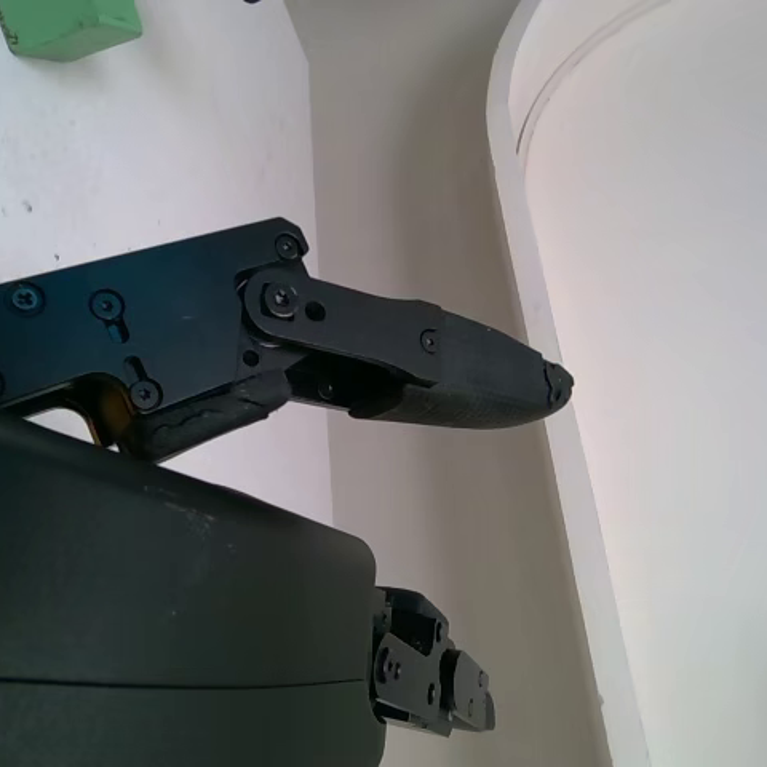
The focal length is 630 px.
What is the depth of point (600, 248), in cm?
87.9
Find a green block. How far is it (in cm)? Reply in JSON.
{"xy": [66, 29], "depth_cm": 28.2}
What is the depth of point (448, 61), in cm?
102.7
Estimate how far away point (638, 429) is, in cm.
75.4
